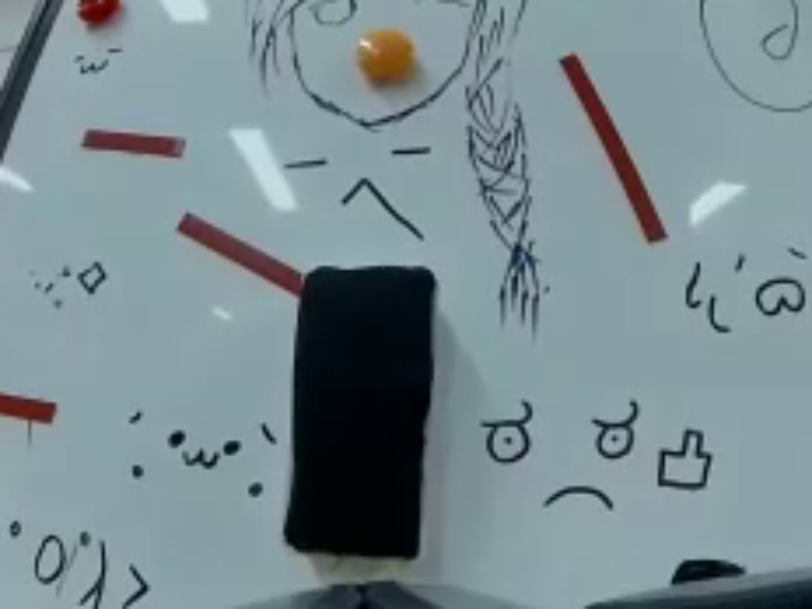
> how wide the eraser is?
roughly 5.3 cm
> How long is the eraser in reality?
roughly 11.1 cm
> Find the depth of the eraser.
roughly 19.5 cm
